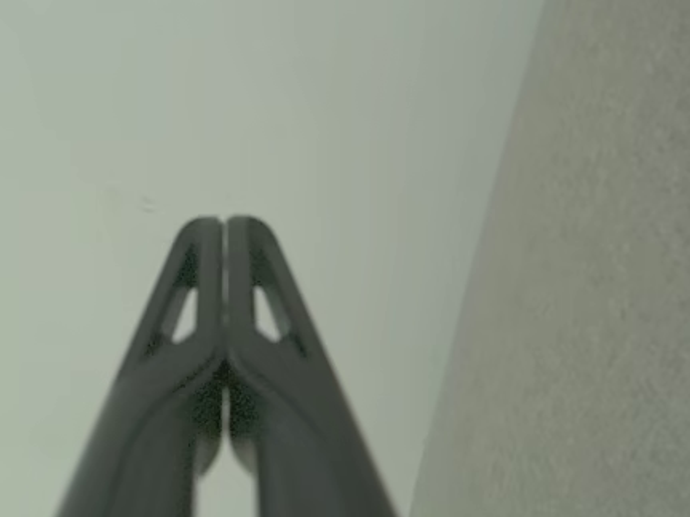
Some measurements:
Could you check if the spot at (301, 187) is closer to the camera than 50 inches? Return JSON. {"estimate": true}
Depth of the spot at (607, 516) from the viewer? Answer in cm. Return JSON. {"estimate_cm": 29.0}
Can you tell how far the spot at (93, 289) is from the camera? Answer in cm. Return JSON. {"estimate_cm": 77.3}
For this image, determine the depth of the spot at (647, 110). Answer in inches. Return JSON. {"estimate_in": 10.2}
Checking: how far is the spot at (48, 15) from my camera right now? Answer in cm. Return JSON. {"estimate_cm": 57.9}
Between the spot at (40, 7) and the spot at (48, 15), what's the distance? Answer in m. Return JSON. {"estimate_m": 0.009}
